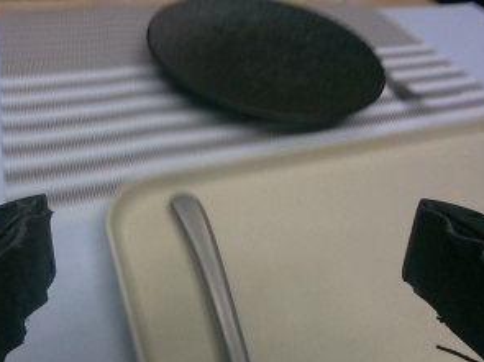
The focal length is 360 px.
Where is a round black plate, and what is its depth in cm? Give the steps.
Position in the image: (256, 53)
Endpoints: (149, 35), (383, 82)
Apparent span = √((383 - 149)² + (82 - 35)²) = 239 px
Actual span ≈ 20.1 cm
Depth = focal length · actual span / apparent span = 360 · 20.1 / 239 = 30.3 cm
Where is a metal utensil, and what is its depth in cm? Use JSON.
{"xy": [186, 207], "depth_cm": 20.7}
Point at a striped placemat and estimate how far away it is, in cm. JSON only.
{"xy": [102, 126], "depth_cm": 25.3}
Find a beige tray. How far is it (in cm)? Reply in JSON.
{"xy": [309, 208], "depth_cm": 22.2}
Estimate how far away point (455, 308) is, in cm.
7.1
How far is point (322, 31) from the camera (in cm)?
35.6
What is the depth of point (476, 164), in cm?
27.2
